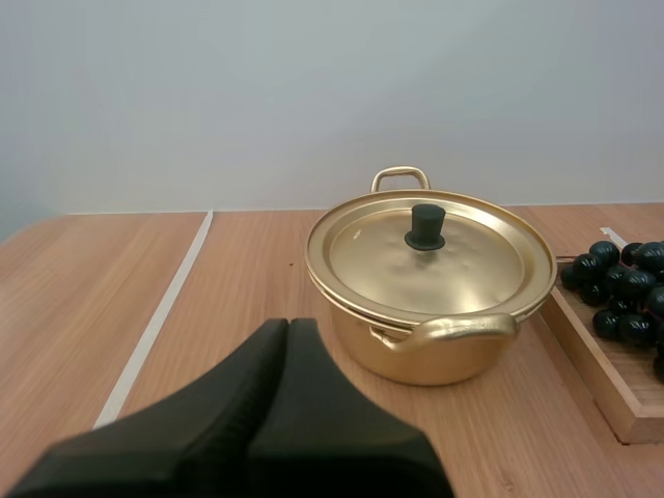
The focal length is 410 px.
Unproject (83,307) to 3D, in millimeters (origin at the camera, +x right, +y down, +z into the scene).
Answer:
(-224, 52, 349)

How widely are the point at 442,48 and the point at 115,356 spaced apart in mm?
407

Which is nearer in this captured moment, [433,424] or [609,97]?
[433,424]

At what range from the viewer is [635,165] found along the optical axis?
0.47 m

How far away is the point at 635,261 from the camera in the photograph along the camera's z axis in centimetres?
29.4

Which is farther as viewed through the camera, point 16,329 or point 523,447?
point 16,329

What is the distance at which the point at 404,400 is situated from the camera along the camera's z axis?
0.869ft

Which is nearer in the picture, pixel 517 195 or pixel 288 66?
pixel 288 66

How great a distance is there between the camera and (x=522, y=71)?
41.7 centimetres

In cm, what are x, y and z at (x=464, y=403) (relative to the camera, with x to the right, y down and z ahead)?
(8.2, 10.2, 26.3)

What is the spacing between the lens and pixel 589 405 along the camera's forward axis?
259 millimetres

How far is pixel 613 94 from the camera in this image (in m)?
0.43

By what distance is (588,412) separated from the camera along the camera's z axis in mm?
254

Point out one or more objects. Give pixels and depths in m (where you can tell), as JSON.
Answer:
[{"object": "pot", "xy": [415, 358]}, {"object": "black knob", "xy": [425, 225], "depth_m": 0.270}]

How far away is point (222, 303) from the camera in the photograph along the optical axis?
352 millimetres

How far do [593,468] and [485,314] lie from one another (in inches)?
4.71

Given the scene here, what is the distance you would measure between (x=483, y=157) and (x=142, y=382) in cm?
40.9

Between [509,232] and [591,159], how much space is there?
250 millimetres
